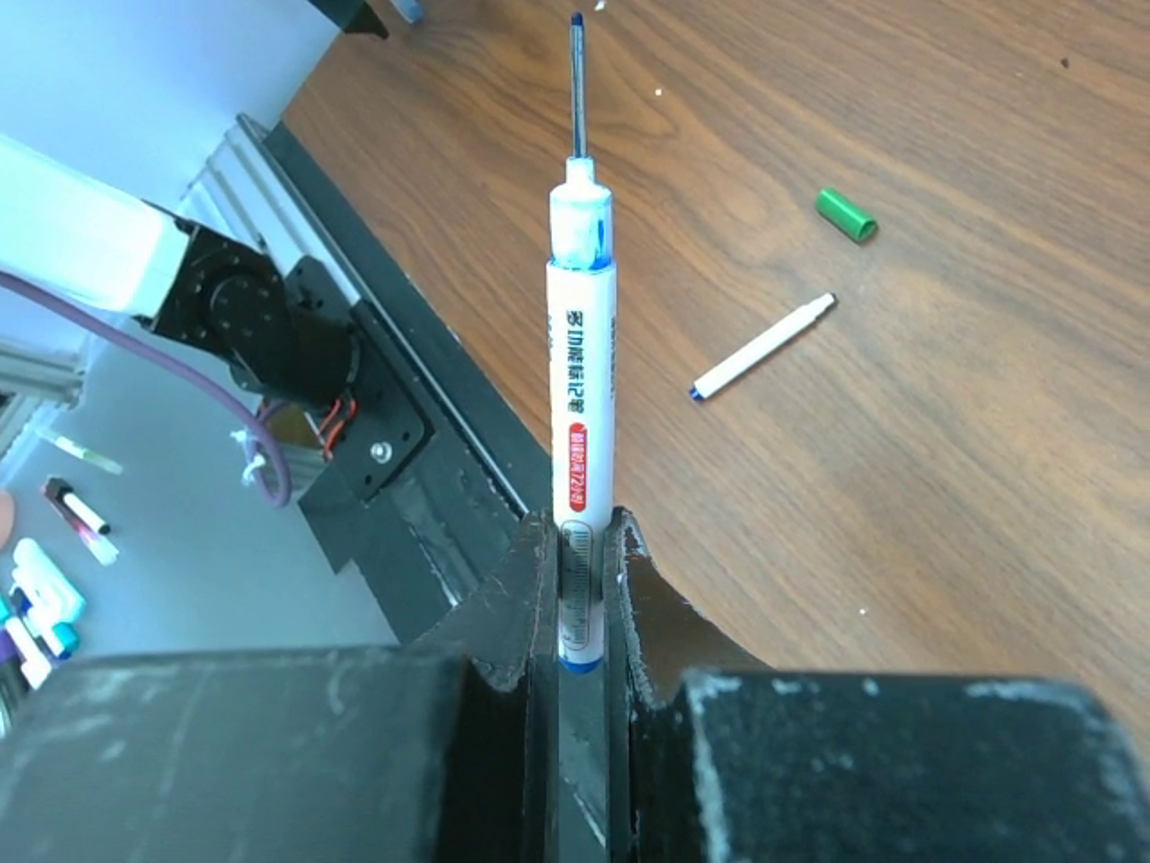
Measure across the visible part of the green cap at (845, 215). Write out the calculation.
Real span ≈ 3.3 cm
Edges: (817, 196), (872, 234)
Span in pixels = sqrt((872 - 817)^2 + (234 - 196)^2) = 67 px
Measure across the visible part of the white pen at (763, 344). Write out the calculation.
Real span ≈ 8.3 cm
Edges: (692, 395), (832, 297)
Span in pixels = sqrt((832 - 692)^2 + (395 - 297)^2) = 171 px
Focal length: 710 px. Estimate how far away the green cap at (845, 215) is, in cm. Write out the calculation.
Distance = focal length * real span / span in pixels = 710 * 3.3 / 67 = 35.0 cm
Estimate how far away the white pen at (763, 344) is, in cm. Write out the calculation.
Distance = focal length * real span / span in pixels = 710 * 8.3 / 171 = 34.5 cm
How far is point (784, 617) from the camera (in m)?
0.331
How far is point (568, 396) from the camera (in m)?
0.121
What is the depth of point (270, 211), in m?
0.576
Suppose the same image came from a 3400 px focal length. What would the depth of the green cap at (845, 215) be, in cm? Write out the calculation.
Distance = focal length * real span / span in pixels = 3400 * 3.3 / 67 = 167.5 cm
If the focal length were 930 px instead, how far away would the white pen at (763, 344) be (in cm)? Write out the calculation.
Distance = focal length * real span / span in pixels = 930 * 8.3 / 171 = 45.1 cm
